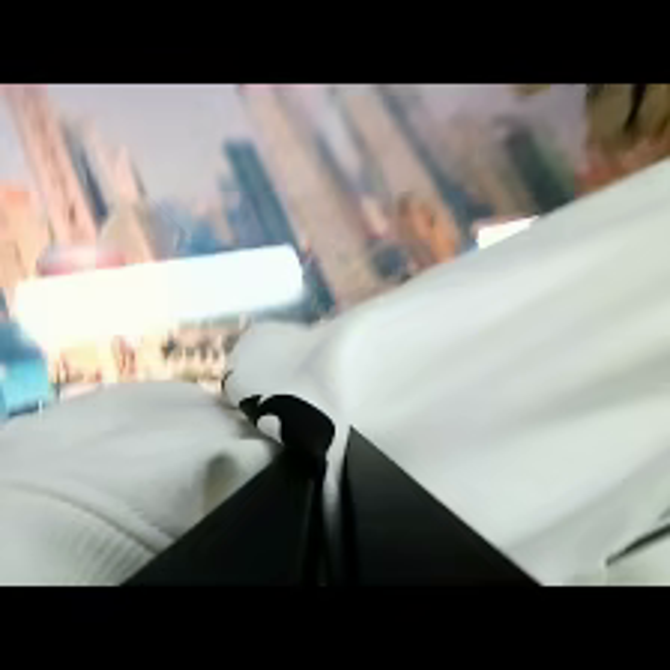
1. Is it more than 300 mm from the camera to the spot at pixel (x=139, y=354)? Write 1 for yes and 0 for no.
1
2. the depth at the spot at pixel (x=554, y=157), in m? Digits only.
0.905
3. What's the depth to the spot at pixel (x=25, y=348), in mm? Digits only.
572
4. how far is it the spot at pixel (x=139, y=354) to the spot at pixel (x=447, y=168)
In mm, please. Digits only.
432
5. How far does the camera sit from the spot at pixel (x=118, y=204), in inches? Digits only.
25.8
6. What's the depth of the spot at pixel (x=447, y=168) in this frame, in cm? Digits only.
82.9
